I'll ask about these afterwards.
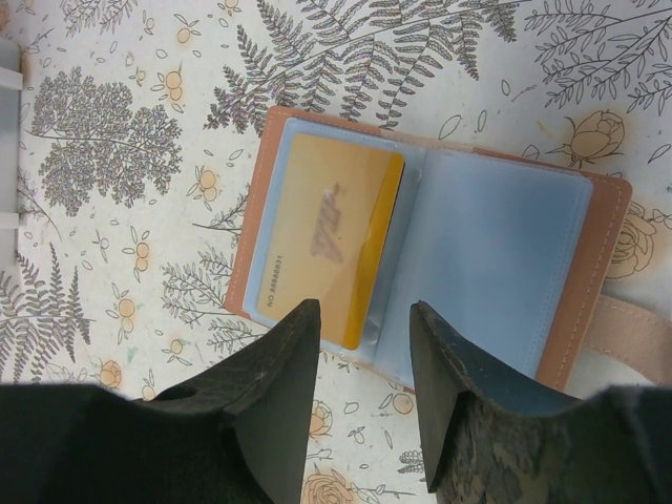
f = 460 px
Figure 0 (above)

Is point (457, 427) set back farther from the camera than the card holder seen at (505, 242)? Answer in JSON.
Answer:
{"result": false}
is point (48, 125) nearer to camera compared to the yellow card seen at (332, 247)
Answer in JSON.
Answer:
{"result": false}
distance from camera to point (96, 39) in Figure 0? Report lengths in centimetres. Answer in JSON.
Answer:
{"result_cm": 28.0}
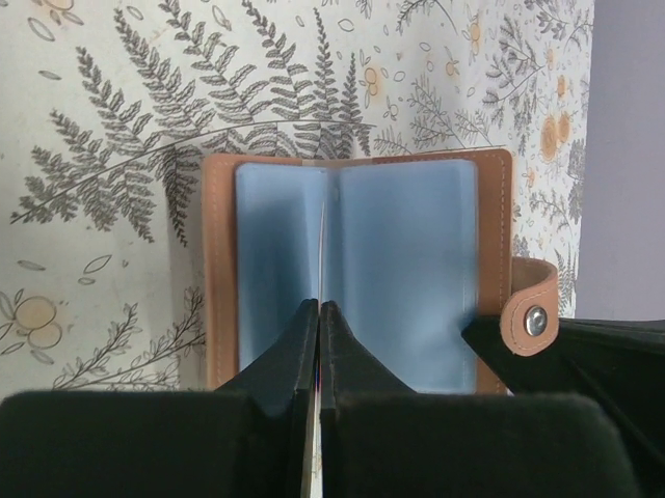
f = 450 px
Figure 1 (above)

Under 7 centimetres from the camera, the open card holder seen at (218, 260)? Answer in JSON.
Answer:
{"result": false}
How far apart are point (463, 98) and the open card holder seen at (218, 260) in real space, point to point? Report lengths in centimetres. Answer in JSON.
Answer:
{"result_cm": 21.3}
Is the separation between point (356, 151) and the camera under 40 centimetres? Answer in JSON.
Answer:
{"result": true}
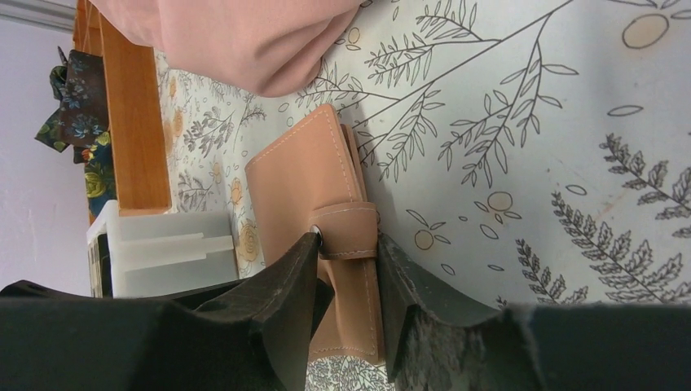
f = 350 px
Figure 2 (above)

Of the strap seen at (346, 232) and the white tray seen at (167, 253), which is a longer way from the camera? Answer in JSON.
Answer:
{"result": "white tray"}
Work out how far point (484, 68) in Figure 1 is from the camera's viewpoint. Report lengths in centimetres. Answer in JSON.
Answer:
{"result_cm": 30.9}
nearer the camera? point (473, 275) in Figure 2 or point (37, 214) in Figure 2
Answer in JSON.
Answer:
{"result": "point (473, 275) in Figure 2"}
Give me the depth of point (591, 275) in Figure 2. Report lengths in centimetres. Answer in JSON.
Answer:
{"result_cm": 9.7}
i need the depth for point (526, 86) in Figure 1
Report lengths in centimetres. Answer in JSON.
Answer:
{"result_cm": 36.1}
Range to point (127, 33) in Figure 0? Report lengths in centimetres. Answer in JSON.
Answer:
{"result_cm": 26.8}
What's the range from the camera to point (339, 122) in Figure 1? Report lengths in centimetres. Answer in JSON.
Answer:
{"result_cm": 21.2}
